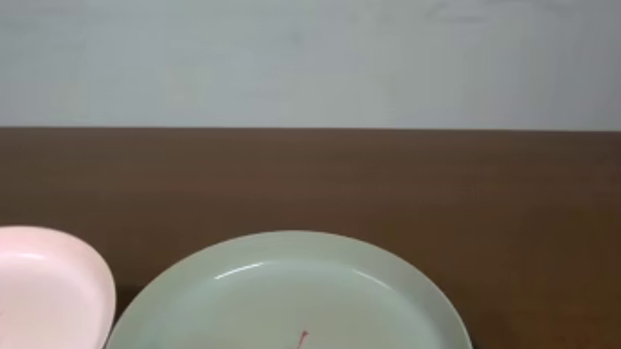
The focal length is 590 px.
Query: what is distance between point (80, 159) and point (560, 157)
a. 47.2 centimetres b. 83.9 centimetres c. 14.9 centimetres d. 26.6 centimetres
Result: a.
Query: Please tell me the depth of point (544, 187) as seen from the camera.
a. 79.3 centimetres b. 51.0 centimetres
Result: b.
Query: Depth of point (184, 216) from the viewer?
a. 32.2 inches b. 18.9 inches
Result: b.
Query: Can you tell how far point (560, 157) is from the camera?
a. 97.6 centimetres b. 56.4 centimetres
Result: b.
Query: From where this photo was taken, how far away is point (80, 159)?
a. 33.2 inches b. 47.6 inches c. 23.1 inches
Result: c.
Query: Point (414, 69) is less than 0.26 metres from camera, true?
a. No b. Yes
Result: a.
